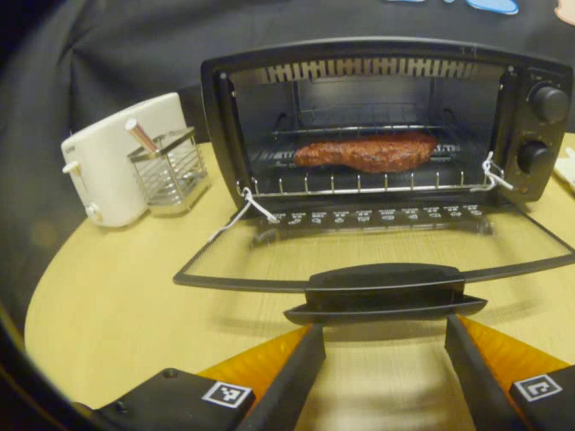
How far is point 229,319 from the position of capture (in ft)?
0.75

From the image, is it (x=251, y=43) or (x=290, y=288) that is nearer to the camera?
(x=290, y=288)

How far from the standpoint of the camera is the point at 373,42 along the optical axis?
0.16 meters

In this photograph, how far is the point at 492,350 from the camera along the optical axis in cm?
8.0

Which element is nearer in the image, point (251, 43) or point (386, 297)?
point (386, 297)

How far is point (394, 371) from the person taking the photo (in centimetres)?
15.1

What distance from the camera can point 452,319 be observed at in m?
0.12

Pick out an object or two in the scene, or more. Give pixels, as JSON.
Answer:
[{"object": "white toaster", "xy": [116, 159]}, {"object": "wire-mesh holder", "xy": [171, 167]}, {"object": "electric oven", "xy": [388, 125]}]

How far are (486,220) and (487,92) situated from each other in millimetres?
163

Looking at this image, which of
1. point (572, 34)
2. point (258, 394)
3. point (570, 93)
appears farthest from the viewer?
point (572, 34)

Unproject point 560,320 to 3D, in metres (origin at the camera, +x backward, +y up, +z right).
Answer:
(-0.120, -0.108, 0.207)

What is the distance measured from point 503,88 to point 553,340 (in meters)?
0.26

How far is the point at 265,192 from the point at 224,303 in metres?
0.14

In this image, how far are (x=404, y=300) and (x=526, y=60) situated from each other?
0.25 m

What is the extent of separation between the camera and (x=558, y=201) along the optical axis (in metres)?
0.23

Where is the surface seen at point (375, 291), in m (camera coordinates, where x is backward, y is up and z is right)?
(-0.133, -0.046, 0.044)

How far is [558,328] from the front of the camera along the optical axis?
116mm

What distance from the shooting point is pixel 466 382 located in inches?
3.04
